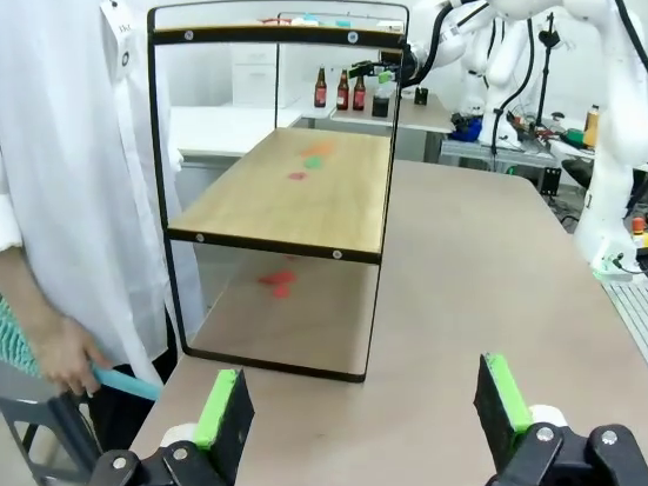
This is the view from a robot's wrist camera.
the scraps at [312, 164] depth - 0.549 meters
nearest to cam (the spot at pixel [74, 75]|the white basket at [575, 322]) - not in this picture
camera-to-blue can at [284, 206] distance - not in the image
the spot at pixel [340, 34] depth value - 0.282 meters
